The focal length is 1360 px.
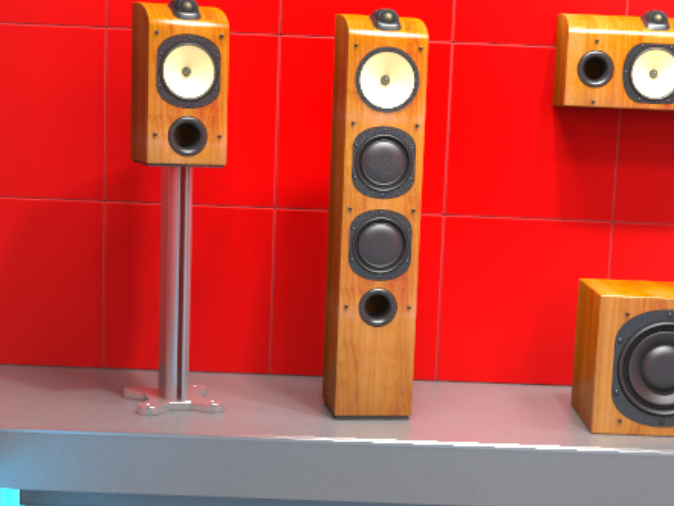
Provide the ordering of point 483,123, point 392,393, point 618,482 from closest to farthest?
1. point 618,482
2. point 392,393
3. point 483,123

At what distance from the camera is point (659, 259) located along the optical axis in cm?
400

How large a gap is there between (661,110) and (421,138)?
2.96ft

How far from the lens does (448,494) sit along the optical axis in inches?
129

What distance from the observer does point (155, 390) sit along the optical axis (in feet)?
12.1

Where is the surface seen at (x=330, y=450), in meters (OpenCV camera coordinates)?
(-0.01, 0.48, 3.28)

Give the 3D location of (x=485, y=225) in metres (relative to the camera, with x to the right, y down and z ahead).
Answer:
(0.44, -0.08, 4.01)

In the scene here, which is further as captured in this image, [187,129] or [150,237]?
[150,237]

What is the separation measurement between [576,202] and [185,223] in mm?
1200

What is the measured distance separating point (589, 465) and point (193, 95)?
135 cm

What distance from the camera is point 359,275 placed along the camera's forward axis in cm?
350

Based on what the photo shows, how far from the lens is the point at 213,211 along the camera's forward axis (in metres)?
4.02

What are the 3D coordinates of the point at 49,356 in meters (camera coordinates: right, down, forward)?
(-0.86, 0.31, 4.07)

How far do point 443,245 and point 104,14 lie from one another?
1187mm

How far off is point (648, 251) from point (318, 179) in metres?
1.00

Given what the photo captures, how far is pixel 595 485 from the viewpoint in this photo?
3.27 metres

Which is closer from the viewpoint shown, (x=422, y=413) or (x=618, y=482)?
(x=618, y=482)

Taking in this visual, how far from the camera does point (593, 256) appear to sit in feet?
13.2

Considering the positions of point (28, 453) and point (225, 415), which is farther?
point (225, 415)

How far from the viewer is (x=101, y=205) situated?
13.2 ft

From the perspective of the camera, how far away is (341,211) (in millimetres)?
3453

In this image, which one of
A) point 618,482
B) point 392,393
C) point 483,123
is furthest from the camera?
point 483,123

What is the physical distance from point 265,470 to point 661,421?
3.35ft
